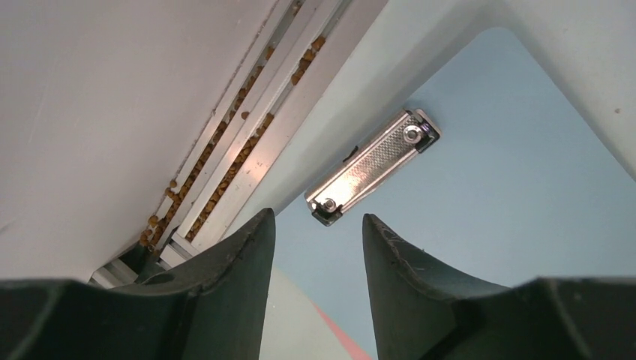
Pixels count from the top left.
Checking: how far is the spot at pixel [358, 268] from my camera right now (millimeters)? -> ~247 mm
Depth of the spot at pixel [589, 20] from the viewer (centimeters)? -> ~17.3 cm
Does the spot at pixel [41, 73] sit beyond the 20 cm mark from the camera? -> no
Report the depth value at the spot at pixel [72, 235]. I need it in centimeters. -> ~25.1 cm
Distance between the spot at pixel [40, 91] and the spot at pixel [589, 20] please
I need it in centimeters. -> ~27.6 cm
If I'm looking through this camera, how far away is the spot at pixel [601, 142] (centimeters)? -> ~18.1 cm
